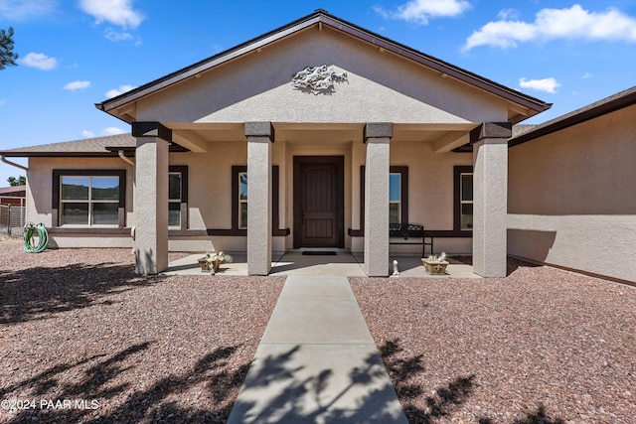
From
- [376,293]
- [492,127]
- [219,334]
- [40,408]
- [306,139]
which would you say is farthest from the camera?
[306,139]

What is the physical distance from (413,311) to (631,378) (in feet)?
7.67

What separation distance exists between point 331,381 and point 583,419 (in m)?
1.98

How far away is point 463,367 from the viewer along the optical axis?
3039 millimetres

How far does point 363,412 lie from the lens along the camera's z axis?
2369 millimetres

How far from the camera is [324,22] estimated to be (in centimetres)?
653

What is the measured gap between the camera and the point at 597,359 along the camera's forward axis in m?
3.26

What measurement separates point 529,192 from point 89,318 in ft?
34.8

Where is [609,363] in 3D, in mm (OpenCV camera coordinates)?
(3076, 1604, 3182)

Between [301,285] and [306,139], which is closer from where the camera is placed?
[301,285]

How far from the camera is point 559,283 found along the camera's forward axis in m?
6.43

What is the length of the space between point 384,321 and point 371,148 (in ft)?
12.6

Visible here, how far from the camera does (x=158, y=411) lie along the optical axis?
92.3 inches

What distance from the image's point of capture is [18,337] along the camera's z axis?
3674mm

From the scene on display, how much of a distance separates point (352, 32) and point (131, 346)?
6.84m

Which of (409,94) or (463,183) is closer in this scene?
(409,94)

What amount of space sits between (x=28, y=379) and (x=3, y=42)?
605 cm

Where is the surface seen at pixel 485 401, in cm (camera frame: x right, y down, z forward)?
(140, 158, 251)

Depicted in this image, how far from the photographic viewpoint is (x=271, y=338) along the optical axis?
3.69m

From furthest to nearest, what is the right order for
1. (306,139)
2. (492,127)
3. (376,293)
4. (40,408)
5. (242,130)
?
(306,139) → (242,130) → (492,127) → (376,293) → (40,408)

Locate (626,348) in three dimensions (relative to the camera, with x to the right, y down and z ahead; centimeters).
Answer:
(364, 161, 356)

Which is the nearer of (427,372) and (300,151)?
(427,372)

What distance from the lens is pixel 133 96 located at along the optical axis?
6598 mm
